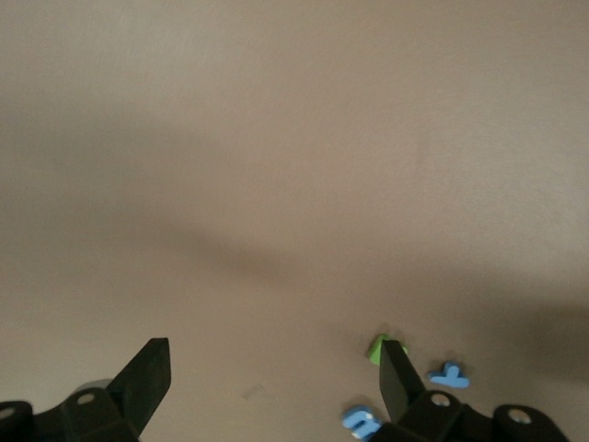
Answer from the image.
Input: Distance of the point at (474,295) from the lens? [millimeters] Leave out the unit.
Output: 276
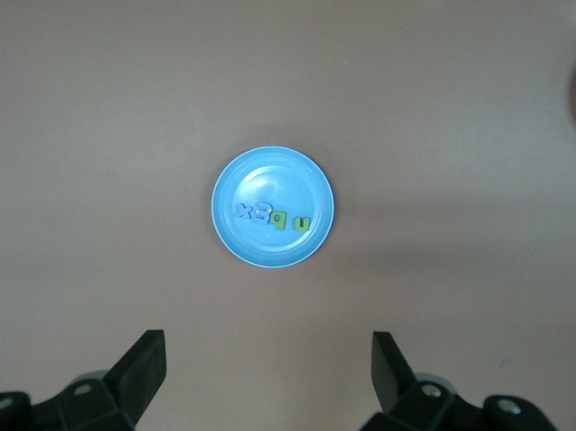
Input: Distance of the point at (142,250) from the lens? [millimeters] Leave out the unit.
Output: 608
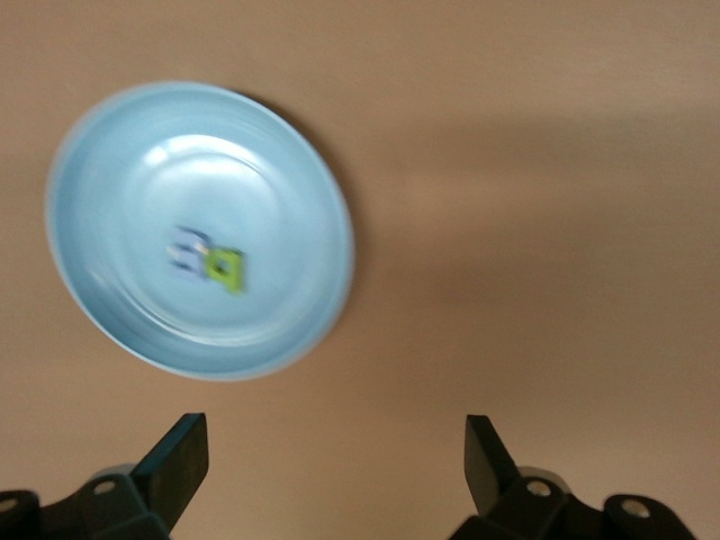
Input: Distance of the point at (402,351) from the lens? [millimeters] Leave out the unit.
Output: 333
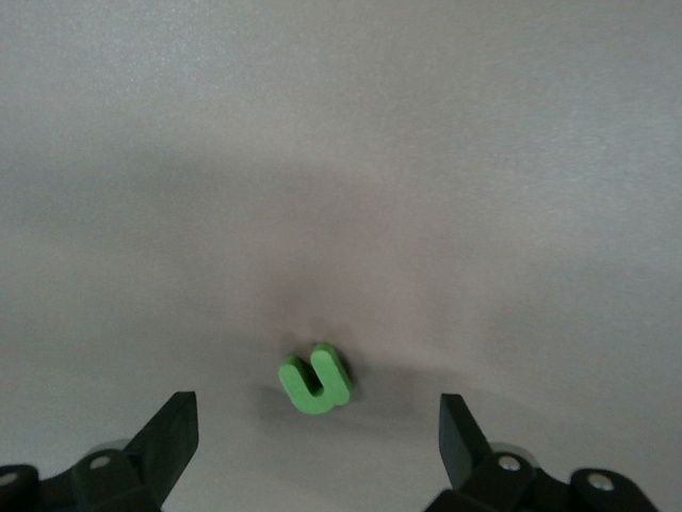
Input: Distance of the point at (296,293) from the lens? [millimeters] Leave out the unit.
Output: 162
